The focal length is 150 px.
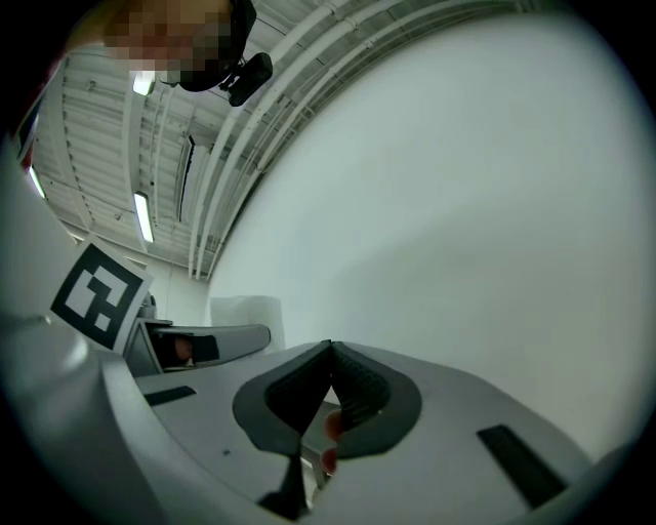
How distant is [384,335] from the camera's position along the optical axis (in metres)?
0.176

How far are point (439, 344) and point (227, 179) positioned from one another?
1.857m

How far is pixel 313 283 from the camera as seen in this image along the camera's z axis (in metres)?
0.308

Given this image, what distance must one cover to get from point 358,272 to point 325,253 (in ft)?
0.312

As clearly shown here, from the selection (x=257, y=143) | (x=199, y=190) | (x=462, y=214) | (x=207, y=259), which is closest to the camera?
(x=462, y=214)

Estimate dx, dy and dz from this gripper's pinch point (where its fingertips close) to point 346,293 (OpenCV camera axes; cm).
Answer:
(3.4, -0.5, 13.3)

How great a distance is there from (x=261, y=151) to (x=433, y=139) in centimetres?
156.6

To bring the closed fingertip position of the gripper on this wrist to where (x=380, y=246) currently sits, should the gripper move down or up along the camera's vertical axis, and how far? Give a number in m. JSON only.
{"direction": "up", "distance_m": 0.077}

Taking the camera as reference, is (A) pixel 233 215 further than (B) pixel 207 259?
No

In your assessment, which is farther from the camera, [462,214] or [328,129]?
[328,129]

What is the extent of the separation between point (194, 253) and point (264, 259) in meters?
2.772

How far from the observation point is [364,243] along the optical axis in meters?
0.243

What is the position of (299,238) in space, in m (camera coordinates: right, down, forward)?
(-0.080, -0.066, 0.408)

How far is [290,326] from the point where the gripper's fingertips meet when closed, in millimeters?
245

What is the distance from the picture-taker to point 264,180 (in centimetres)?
123.7

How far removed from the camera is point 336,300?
0.251 m

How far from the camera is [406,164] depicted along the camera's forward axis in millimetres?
223

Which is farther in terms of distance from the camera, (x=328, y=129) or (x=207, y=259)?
(x=207, y=259)

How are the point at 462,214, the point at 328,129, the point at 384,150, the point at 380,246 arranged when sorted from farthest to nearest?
1. the point at 328,129
2. the point at 384,150
3. the point at 380,246
4. the point at 462,214

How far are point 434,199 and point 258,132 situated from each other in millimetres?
1645

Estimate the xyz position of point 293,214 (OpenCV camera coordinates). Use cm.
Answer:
(-11.8, -15.8, 48.8)

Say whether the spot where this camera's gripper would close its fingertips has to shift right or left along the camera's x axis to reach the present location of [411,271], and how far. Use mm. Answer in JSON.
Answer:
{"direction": "right", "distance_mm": 107}

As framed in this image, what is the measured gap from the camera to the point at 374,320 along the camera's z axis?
0.193m

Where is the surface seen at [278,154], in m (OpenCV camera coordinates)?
(-0.498, -1.054, 1.277)

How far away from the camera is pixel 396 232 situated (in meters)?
0.207

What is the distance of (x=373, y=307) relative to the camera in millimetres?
200

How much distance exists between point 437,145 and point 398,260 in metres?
0.211
